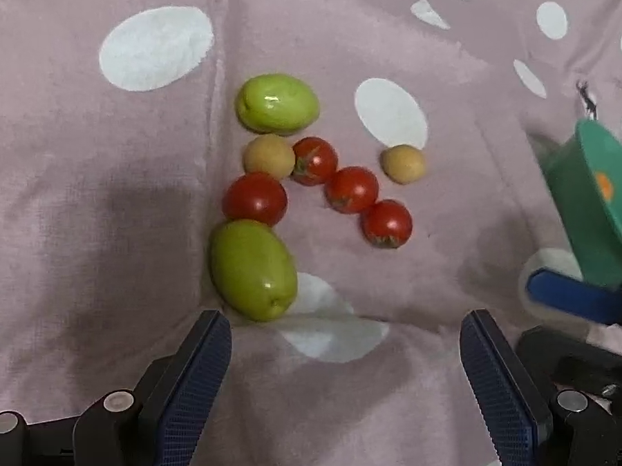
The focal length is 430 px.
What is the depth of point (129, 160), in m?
0.17
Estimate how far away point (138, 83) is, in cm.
19.7
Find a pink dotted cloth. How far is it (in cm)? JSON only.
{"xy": [32, 46], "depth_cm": 17.8}
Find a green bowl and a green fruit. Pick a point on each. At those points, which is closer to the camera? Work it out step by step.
Green bowl: pixel (619, 227), depth ~ 27.2 cm
Green fruit: pixel (254, 274), depth ~ 16.4 cm
Compare the depths: 16.4 < 27.2
Closer to the camera: green fruit
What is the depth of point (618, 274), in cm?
28.5
